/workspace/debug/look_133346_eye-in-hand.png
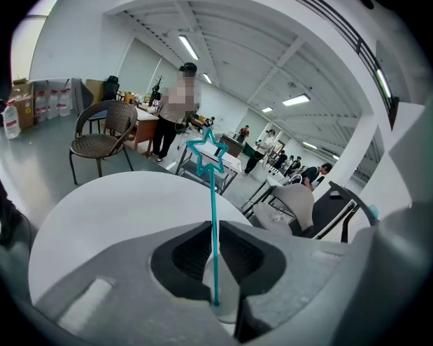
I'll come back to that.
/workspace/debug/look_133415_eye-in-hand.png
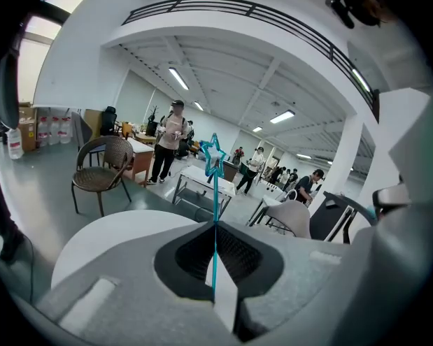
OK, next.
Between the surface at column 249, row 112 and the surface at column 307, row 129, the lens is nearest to the surface at column 307, row 129.
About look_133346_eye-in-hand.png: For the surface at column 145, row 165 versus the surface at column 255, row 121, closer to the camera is the surface at column 145, row 165.
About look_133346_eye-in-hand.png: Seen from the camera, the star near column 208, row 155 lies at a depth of 1.2 metres.
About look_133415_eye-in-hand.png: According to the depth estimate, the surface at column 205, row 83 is 2.9 metres from the camera.
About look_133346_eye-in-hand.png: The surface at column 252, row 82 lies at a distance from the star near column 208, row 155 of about 3.8 metres.
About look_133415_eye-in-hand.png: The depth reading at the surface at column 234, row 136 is 4.8 metres.
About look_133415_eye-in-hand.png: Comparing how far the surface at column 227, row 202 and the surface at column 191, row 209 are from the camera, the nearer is the surface at column 227, row 202.
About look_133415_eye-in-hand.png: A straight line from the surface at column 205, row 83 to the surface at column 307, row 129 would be 3.7 metres long.
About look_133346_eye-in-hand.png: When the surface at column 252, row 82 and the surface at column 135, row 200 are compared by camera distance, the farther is the surface at column 252, row 82.
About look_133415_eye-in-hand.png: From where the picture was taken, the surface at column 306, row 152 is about 4.1 metres away.
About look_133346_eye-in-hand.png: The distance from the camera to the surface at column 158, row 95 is 3.6 metres.
